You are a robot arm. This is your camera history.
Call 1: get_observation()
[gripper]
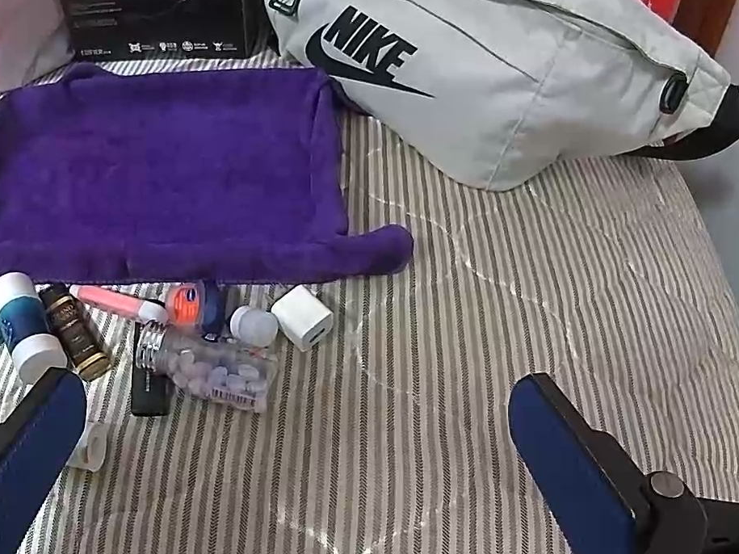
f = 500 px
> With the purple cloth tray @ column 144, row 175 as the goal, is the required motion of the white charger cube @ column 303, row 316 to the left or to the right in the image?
left
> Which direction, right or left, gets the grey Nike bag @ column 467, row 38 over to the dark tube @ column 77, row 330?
left
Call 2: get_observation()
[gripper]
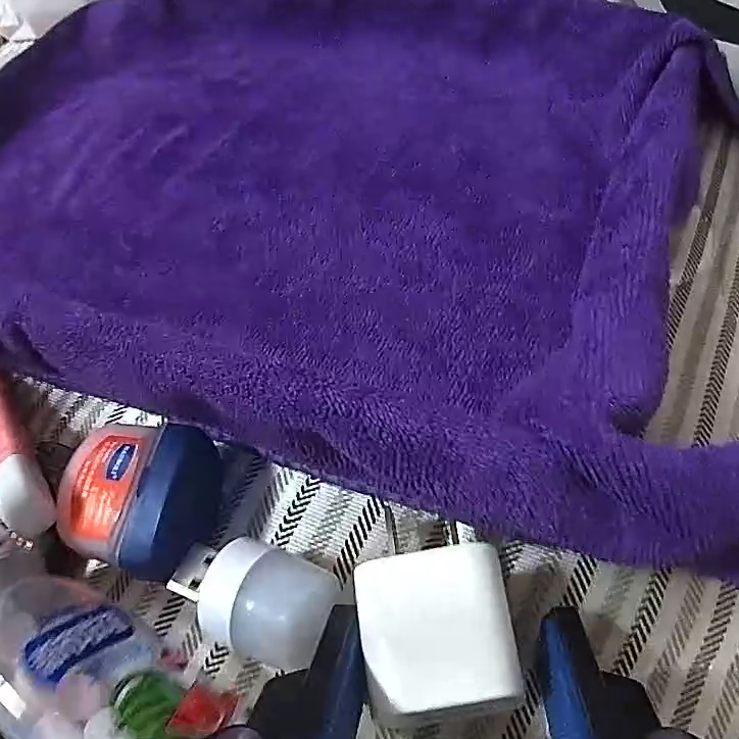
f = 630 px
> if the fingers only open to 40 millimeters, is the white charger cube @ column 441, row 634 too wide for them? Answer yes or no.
no
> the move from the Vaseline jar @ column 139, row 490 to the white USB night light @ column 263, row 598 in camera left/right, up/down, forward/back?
32 millimeters to the right / 19 millimeters down / 11 millimeters back
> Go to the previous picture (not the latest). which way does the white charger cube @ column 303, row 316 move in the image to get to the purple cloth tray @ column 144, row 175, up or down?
up
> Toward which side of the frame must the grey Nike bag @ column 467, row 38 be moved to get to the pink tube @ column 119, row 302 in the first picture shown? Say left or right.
left
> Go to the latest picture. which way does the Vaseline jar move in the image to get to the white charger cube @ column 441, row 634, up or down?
down
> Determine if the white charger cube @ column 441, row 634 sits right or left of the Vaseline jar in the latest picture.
right
